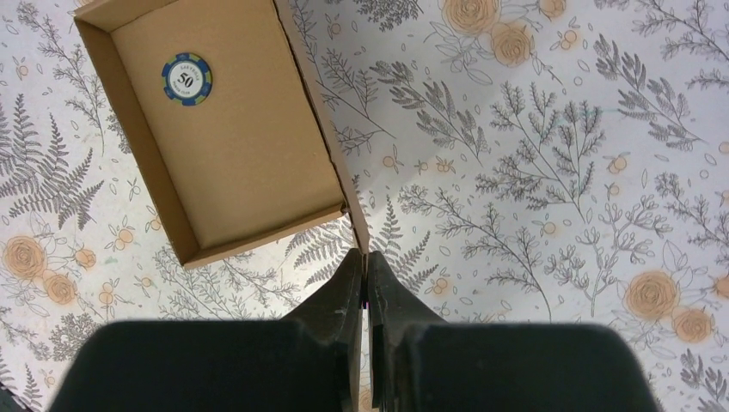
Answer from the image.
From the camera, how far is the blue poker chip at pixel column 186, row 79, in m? Looks like 0.29 metres.
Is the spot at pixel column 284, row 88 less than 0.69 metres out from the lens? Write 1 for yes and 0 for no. 1
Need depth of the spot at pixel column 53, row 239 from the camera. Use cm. Its depth is about 32 centimetres.
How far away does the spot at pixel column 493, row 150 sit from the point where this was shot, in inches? That's 11 inches.
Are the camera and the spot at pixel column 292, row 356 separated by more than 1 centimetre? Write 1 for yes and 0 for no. 1
